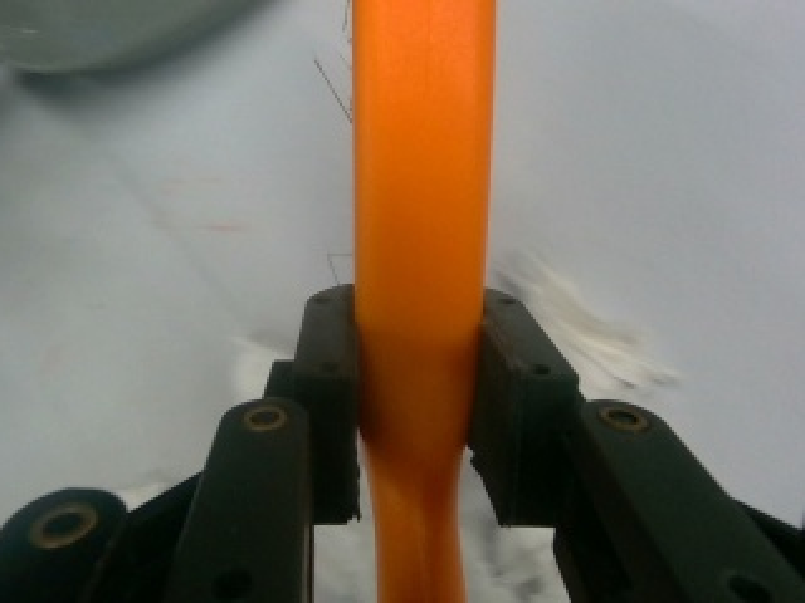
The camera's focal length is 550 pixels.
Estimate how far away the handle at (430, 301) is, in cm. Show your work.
Actual span ≈ 2.1 cm
Endpoints: (355, 301), (481, 301)
Span in the image = 481 - 355 = 126 px
Distance = focal length * actual span / span in the image = 550 * 2.1 / 126 = 9.2 cm
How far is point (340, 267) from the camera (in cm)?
22.0
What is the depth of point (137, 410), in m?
0.23
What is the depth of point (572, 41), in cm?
21.1
